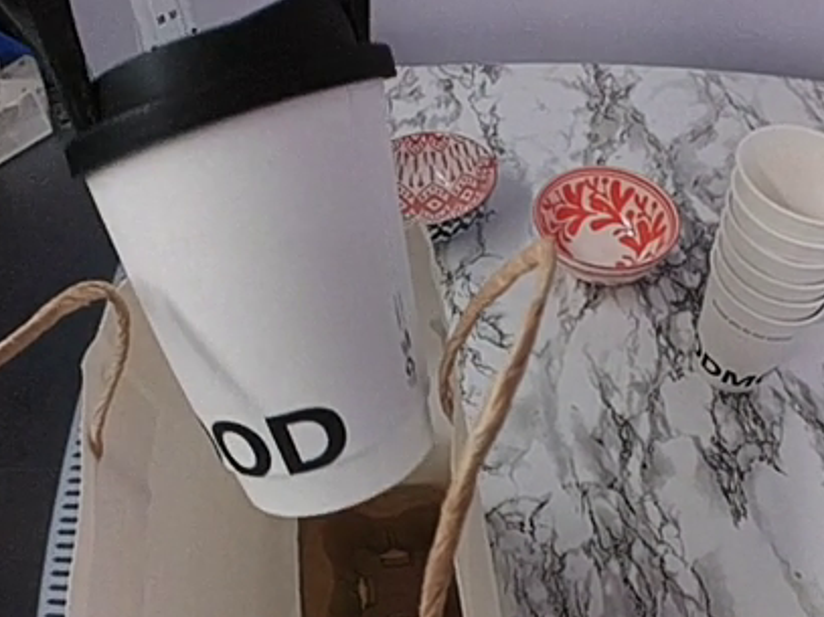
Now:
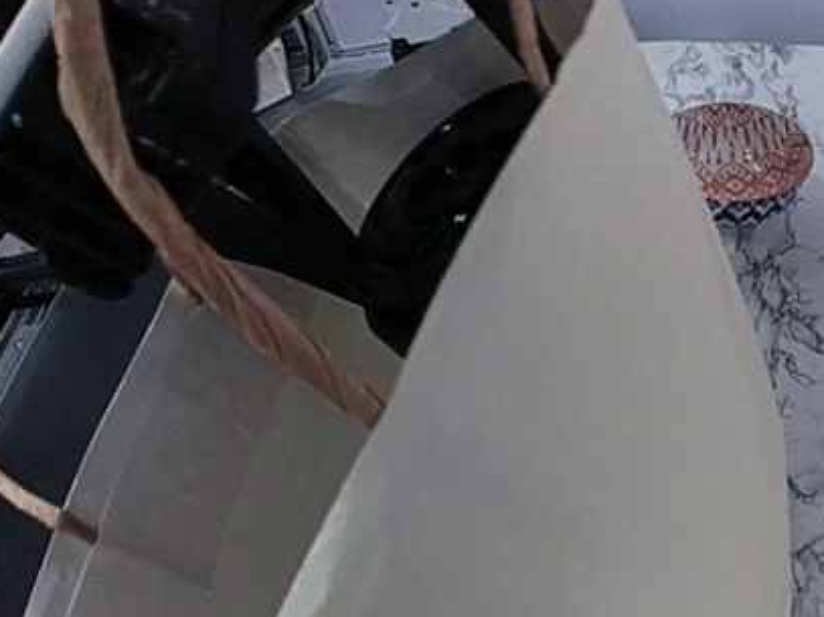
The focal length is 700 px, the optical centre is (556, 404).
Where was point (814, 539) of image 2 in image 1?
[500, 503]
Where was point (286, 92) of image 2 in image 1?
[48, 130]
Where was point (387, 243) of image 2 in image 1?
moved
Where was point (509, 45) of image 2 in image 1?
moved
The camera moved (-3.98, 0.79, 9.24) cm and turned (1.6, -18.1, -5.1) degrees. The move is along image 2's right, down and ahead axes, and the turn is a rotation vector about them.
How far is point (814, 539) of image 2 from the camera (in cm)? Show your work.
Same point in image 1: (500, 503)
Lens distortion: too large to triangulate
Depth by eye ~ 36.3 cm
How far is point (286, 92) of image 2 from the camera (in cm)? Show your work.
Same point in image 1: (48, 130)
Lens distortion: too large to triangulate
Depth by eye ~ 71.2 cm
